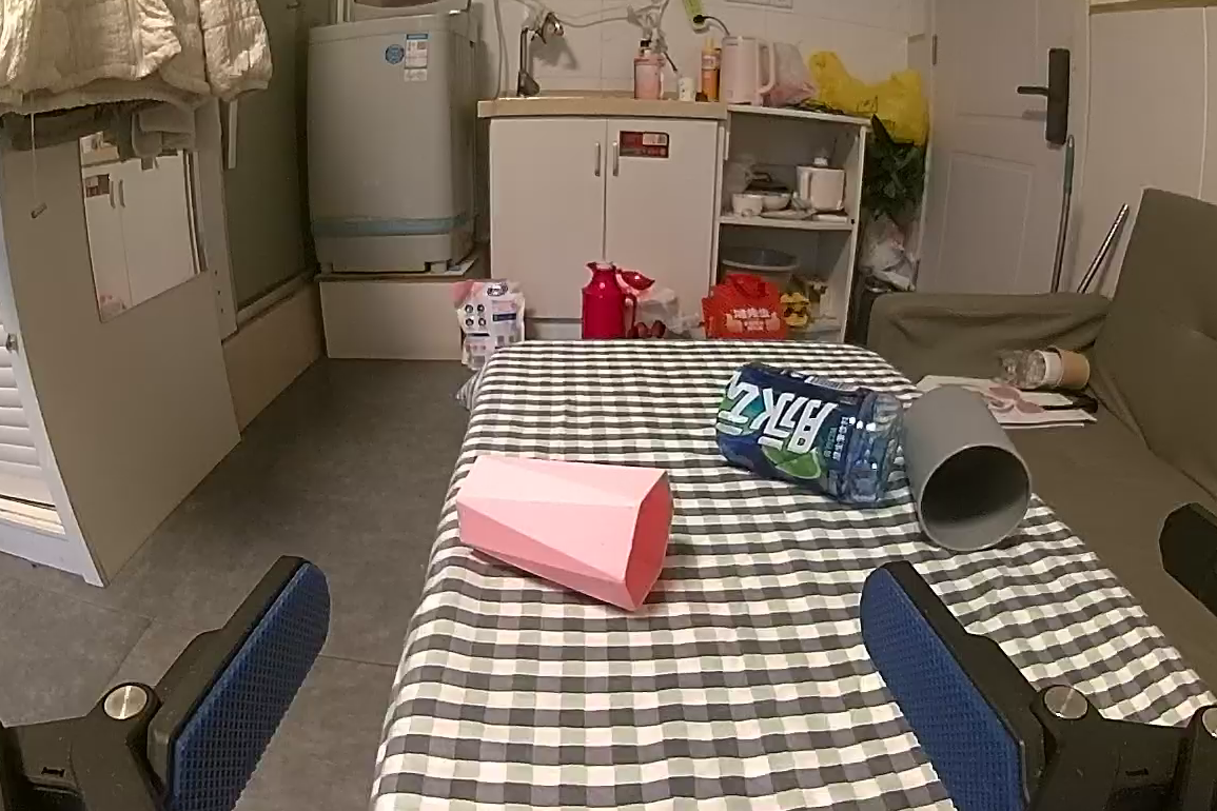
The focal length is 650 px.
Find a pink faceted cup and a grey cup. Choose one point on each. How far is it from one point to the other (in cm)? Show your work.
Pink faceted cup: at (571, 529), depth ≈ 28.9 cm
Grey cup: at (966, 471), depth ≈ 37.7 cm
Gap across the image ≈ 25.8 cm
Depth gap = 37.7 - 28.9 = 8.8 cm
Total distance = √(gap across the image² + depth gap²) = √(25.8² + 8.8²) = 27.3 cm
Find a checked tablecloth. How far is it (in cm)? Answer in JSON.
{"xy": [671, 724], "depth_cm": 23.6}
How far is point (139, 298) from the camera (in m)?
1.07
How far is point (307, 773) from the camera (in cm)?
67.7
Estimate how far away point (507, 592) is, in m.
0.31
